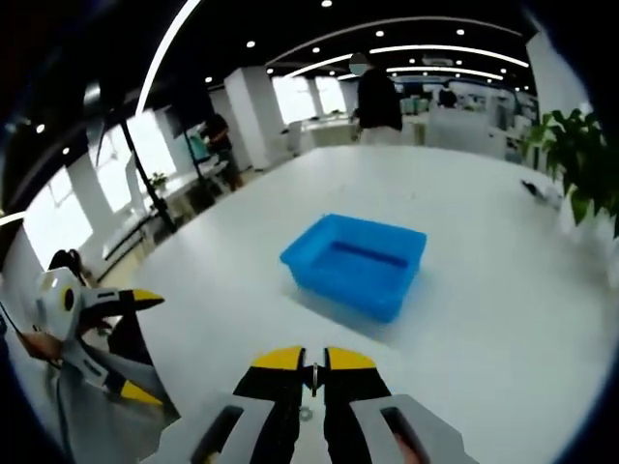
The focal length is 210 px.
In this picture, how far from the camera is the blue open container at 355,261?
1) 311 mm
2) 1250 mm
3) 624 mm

1

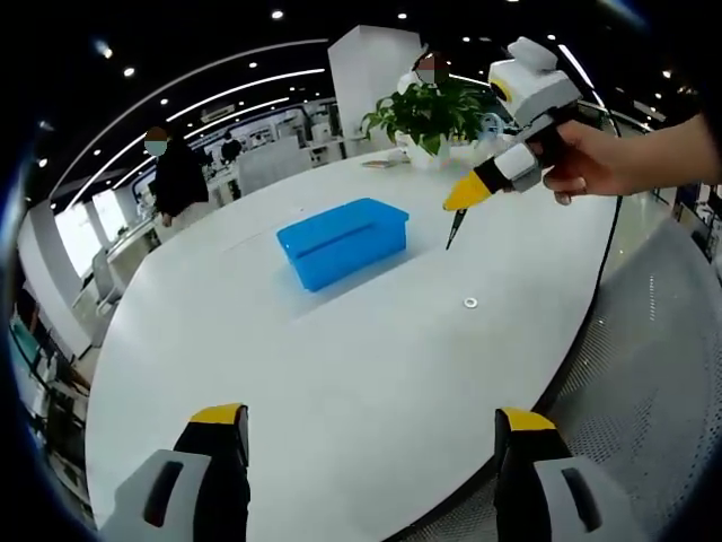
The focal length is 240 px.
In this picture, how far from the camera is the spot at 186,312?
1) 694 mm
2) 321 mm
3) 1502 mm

2

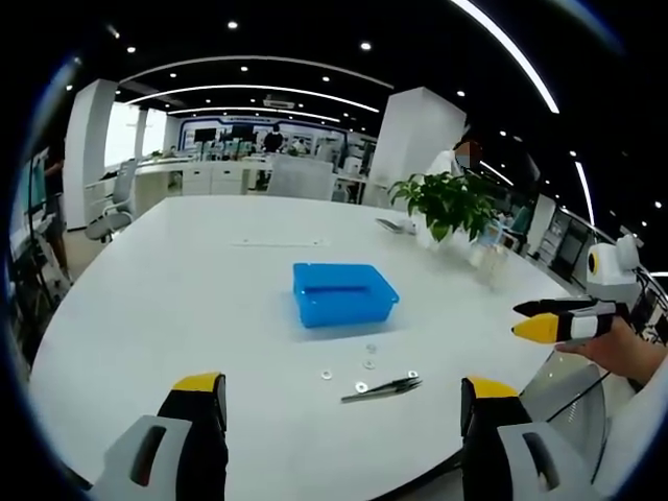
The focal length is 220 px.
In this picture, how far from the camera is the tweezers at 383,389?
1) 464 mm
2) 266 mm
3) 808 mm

2

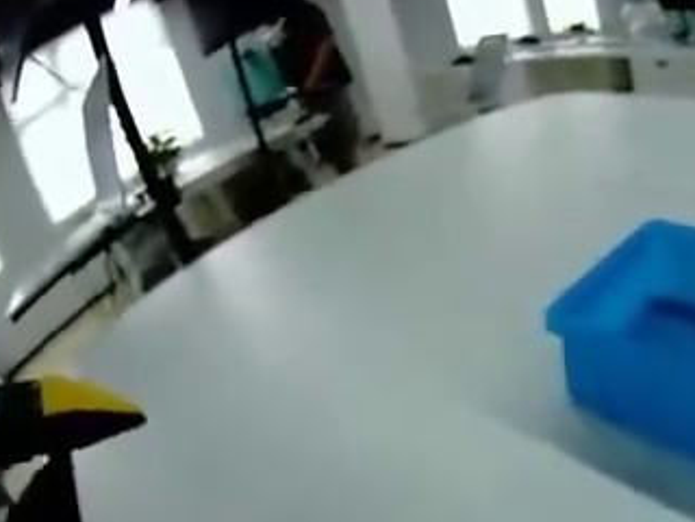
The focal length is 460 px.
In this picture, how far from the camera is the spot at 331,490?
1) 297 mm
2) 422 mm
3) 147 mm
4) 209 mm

4

